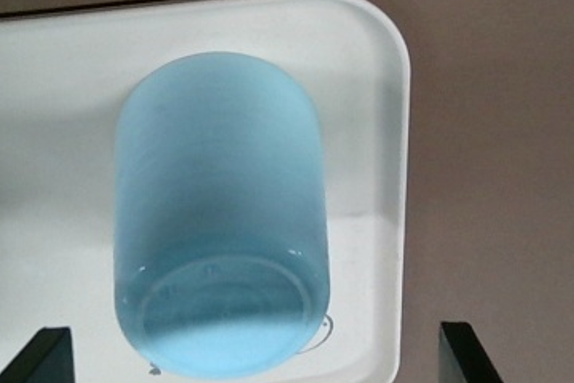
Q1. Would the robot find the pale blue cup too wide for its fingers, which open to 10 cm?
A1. No.

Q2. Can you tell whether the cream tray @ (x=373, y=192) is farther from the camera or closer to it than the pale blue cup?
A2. farther

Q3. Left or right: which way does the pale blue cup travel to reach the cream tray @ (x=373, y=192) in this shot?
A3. right

